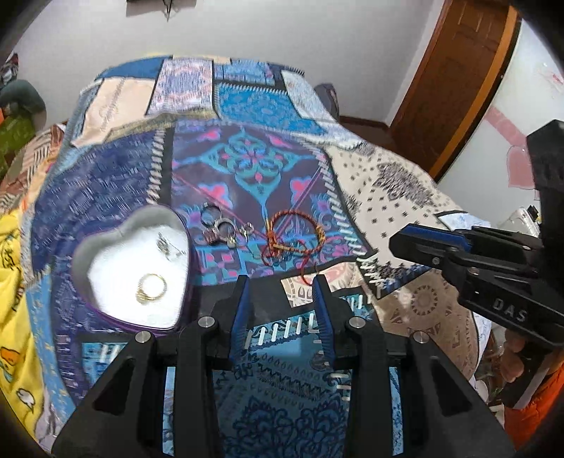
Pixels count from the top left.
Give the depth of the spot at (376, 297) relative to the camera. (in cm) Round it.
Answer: Roughly 18 centimeters.
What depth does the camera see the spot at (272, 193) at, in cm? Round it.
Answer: Roughly 23 centimeters.
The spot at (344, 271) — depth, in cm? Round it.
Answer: Roughly 19 centimeters.
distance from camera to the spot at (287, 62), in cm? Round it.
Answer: Roughly 117 centimeters.
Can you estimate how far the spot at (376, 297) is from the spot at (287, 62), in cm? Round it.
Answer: Roughly 154 centimeters.
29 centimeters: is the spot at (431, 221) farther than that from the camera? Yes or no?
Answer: No.
